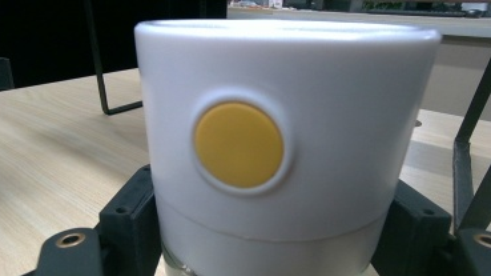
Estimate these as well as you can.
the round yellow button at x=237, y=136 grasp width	1.7 cm
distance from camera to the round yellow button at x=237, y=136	5.2 cm
